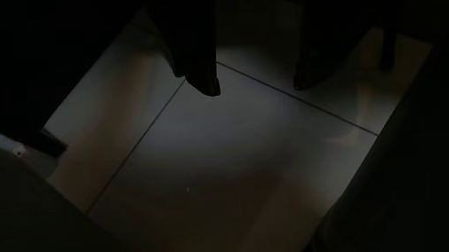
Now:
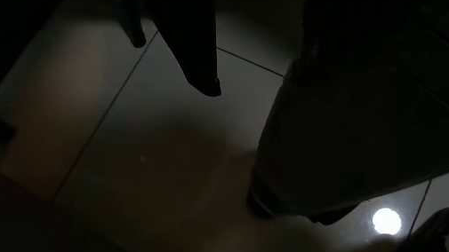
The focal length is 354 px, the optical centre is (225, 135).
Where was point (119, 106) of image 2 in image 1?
[156, 130]
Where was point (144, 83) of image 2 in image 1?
[180, 109]
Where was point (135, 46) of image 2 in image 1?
[175, 76]
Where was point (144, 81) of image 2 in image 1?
[180, 107]
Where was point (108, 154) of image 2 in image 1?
[140, 173]
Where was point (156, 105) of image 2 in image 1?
[189, 129]
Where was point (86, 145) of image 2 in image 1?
[123, 163]
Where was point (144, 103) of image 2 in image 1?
[178, 127]
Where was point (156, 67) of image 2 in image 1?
[192, 95]
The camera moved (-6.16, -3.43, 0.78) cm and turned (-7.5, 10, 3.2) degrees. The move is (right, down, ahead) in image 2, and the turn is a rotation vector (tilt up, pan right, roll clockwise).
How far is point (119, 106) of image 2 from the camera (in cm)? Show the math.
In image 1: (156, 130)
Lens distortion: small
With the camera's turn undone = (156, 130) rotated by (7.5, -10, -3.2) degrees = (86, 88)
Parallax in x = 86 - 119 = -33 px
Pixels from centre = 86 - 225 = -139 px
Depth = (focal length * move right - pixels from centre * move ahead) / parallax = (354 * (-6.16) - (-139) * 0.78) / (-33) = (-2180.64 - (-108.42)) / (-33) = -2072.22 / (-33) = 62.8 cm
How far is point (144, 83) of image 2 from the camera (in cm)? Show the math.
In image 1: (180, 109)
Lens distortion: small
With the camera's turn undone = (180, 109) rotated by (7.5, -10, -3.2) degrees = (111, 64)
Parallax in x = 111 - 144 = -33 px
Pixels from centre = 111 - 225 = -114 px
Depth = (focal length * move right - pixels from centre * move ahead) / parallax = (354 * (-6.16) - (-114) * 0.78) / (-33) = (-2180.64 - (-88.92)) / (-33) = -2091.72 / (-33) = 63.4 cm
